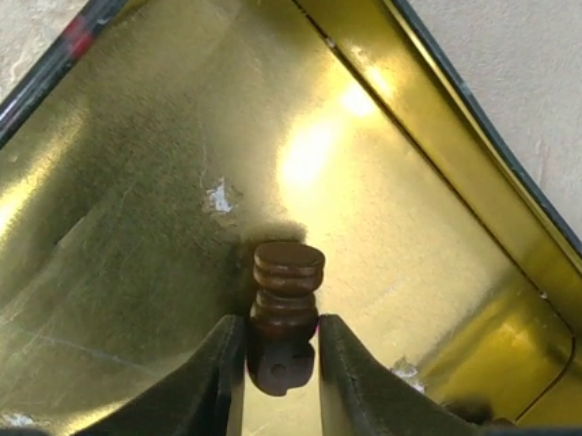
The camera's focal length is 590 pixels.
Query: The surface at <272, 68> is how far from the camera?
A) 454 mm B) 139 mm C) 77 mm D) 251 mm
Result: B)
Query: What distance separates the surface at <2, 8> from the camera?
A) 513 mm B) 121 mm C) 249 mm D) 1059 mm
Result: B)
Query: Is the surface at <454, 389> at a shallower depth than the surface at <68, 322>?
A) No B) Yes
Result: A)
Query: how far away is the surface at <445, 21> from the camera in this shot
A) 268 mm B) 148 mm
Result: B)
Query: Tell me how far into the scene the surface at <233, 389> sits, measured from the camera.
A) 48 mm B) 99 mm C) 24 mm
Result: B)
